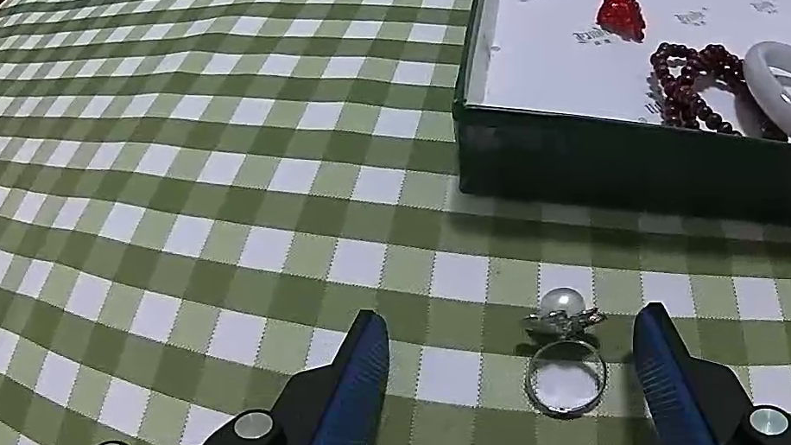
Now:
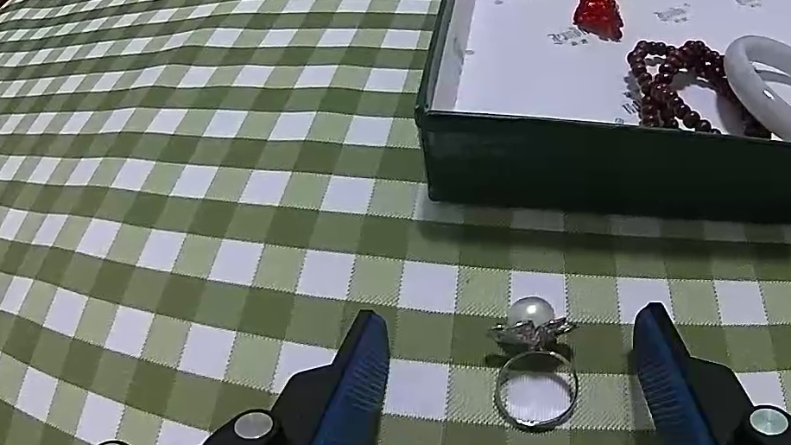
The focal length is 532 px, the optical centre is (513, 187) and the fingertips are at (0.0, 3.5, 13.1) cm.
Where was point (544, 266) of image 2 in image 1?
[572, 259]
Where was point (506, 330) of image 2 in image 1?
[539, 320]
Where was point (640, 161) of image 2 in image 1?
[664, 160]
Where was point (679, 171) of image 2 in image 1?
[700, 171]
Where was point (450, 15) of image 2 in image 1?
[481, 12]
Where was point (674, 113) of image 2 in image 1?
[697, 114]
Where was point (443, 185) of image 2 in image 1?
[475, 178]
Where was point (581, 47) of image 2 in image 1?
[604, 46]
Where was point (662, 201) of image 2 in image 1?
[684, 200]
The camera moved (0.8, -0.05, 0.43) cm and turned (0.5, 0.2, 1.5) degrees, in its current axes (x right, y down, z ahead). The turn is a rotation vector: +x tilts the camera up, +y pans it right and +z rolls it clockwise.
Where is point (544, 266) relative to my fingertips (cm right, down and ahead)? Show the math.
Same point in image 1: (572, 259)
Lens distortion: small
Corrected for the turn = (572, 259) rotated by (-0.5, -0.2, -1.5) degrees = (572, 262)
Parallax in x = 572 - 544 = 28 px
Pixels from centre = 572 - 513 = 59 px
Depth = (focal length * move right - pixels from centre * move ahead) / parallax = (532 * 0.8 - 59 * 0.43) / 28 = (425.6 - 25.37) / 28 = 400.23 / 28 = 14.3 cm
Right of the camera = (x - centre x) * depth / focal length = (544 - 513) * 14.3 / 532 = 0.8 cm
Down from the camera = (y - centre y) * depth / focal length = (266 - 187) * 14.3 / 532 = 2.1 cm
Offset = (right, down, depth) - fingertips = (0.8, 2.1, 14.3) - (0.0, 3.5, 13.1) = (0.8, -1.4, 1.2) cm
Between the fingers? no
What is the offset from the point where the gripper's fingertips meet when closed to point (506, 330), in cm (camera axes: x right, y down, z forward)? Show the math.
Same point in image 1: (539, 320)
Lens distortion: small
Corrected for the turn = (539, 320) rotated by (-0.5, -0.2, -1.5) degrees = (541, 324)
Parallax in x = 541 - 506 = 35 px
Pixels from centre = 541 - 513 = 28 px
Depth = (focal length * move right - pixels from centre * move ahead) / parallax = (532 * 0.8 - 28 * 0.43) / 35 = (425.6 - 12.04) / 35 = 413.56 / 35 = 11.8 cm
Right of the camera = (x - centre x) * depth / focal length = (506 - 513) * 11.8 / 532 = -0.2 cm
Down from the camera = (y - centre y) * depth / focal length = (330 - 187) * 11.8 / 532 = 3.2 cm
Offset = (right, down, depth) - fingertips = (-0.2, 3.2, 11.8) - (0.0, 3.5, 13.1) = (-0.2, -0.3, -1.3) cm
Between the fingers? yes
